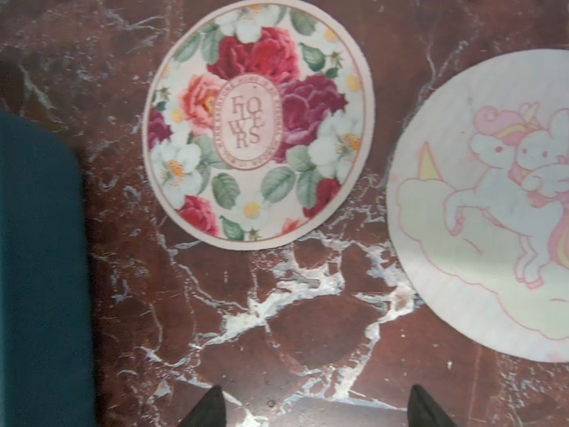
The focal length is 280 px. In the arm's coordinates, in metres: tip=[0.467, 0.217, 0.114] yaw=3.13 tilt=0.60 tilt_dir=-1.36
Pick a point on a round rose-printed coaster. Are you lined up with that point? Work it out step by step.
Round rose-printed coaster: at (259, 113)
Where the gripper would land if it went straight down: (336, 338)
Offset right in the image ≈ -0.056 m
Offset up in the image ≈ 0.150 m
Image right, in the arm's axes = (cos(yaw), sin(yaw)) = (cos(3.13), sin(3.13)) = (-1.000, 0.012)
Image up, in the arm's axes = (-sin(yaw), cos(yaw)) = (-0.012, -1.000)
Move = offset right * image right + offset up * image up = -0.056 * (-1.000, 0.012) + 0.150 * (-0.012, -1.000) = (0.054, -0.151) m
Target = tip + move = (0.467, 0.217) + (0.054, -0.151) = (0.521, 0.066) m
Distance to move = sqrt(0.054^2 + (-0.151)^2) = 0.160 m
Lined up (within 0.02 m)? 0.160 >= 0.02, so no
